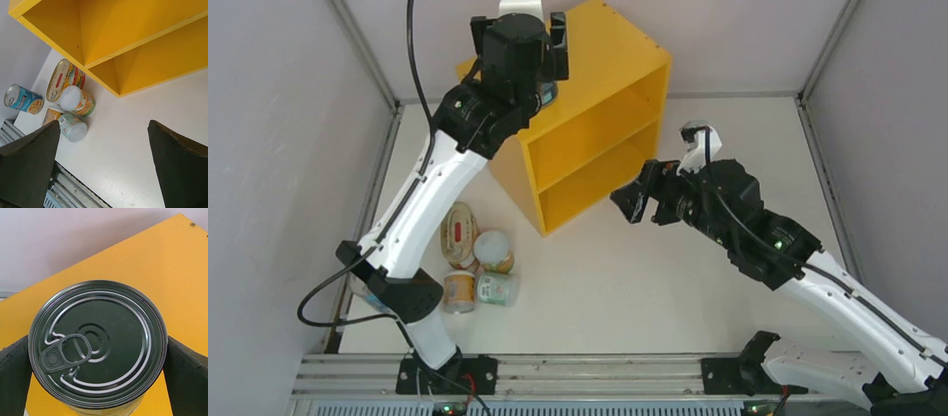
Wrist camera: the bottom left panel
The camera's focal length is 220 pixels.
The Euclidean distance from the point at (x=164, y=385) to the metal can at (x=98, y=344) measures 12.7 centimeters.
Seen from the camera, the yellow counter at (x=200, y=280) lies at a depth of 29.6 centimeters.
The estimated depth of the metal can at (x=98, y=344) from the camera is 13.7 centimeters.
